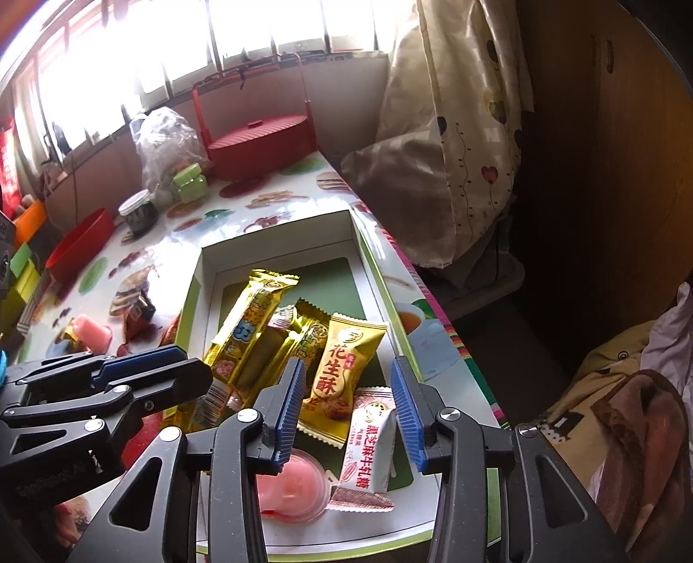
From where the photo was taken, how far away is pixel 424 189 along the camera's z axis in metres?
0.529

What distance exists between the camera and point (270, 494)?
0.280ft

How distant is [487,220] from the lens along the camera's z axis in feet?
1.614

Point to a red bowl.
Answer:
[80,243]

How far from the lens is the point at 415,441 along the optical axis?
7.3 cm

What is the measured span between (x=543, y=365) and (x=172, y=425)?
3.165 feet

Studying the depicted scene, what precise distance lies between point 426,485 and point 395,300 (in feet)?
0.437

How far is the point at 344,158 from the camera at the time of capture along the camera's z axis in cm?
65.0

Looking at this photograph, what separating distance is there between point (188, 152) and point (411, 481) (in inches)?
23.13

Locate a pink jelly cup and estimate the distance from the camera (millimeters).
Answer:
(295, 485), 95 millimeters

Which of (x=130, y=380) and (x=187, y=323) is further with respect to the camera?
(x=187, y=323)

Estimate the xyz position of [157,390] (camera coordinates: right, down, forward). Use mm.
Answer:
(-78, 39, 85)

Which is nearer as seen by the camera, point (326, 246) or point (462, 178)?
point (326, 246)

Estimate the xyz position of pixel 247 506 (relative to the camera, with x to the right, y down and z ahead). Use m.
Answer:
(-0.022, 0.048, 0.044)

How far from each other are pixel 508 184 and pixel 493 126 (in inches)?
5.12

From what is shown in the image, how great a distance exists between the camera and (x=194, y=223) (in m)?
0.341

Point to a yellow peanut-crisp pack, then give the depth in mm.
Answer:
[342,368], 144 mm

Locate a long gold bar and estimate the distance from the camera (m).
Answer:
[251,329], 0.151 m

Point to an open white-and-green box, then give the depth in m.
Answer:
[277, 241], 0.237 m

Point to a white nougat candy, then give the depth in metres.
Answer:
[373,446], 0.113 metres

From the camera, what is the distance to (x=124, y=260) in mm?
314

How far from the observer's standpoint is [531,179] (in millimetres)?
584

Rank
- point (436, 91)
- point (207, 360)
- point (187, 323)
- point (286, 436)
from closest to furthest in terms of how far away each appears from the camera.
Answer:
point (286, 436)
point (207, 360)
point (187, 323)
point (436, 91)
